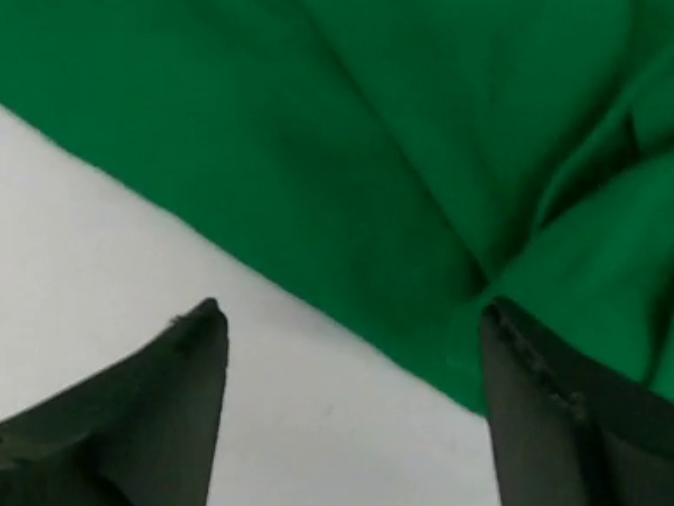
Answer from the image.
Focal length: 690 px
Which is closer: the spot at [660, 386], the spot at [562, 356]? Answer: the spot at [562, 356]
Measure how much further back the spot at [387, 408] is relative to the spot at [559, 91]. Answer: about 4.8 cm
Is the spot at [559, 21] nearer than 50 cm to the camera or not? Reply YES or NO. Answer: YES
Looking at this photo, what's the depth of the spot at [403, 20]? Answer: about 25.3 cm
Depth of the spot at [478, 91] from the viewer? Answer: about 25.3 cm
